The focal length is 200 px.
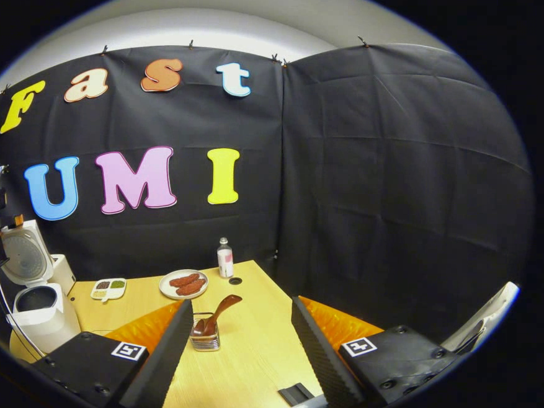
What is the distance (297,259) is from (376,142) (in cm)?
80.6

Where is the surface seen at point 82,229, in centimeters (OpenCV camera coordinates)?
(-86.5, 12.2, 60.6)

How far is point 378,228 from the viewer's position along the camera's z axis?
0.774m

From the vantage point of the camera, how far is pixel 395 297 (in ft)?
2.191

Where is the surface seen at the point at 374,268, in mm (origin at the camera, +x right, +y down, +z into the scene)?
(471, 310, 769)

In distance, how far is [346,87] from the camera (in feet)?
2.680

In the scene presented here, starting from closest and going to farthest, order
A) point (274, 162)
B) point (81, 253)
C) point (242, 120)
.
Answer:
point (81, 253) < point (242, 120) < point (274, 162)

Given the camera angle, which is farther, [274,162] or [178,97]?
[274,162]

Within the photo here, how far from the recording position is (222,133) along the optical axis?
95.6 cm

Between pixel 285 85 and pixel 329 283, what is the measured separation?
137.7cm

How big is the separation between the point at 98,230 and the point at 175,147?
22.93 inches

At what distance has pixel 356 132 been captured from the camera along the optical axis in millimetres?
827

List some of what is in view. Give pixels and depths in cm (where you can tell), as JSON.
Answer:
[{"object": "dark brown wooden spoon", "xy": [216, 313], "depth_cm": 38.7}, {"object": "small clear bottle", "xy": [224, 258]}, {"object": "small clear square chopstick holder", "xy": [206, 339]}, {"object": "light wooden counter", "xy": [239, 357], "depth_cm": 35.4}, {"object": "white rice cooker", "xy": [40, 314]}]

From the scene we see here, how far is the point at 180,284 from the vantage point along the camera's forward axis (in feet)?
2.186

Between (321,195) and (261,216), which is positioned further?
(261,216)

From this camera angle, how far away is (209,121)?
911mm

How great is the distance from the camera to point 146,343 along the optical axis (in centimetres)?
6.2

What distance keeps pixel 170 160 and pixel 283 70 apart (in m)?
1.069
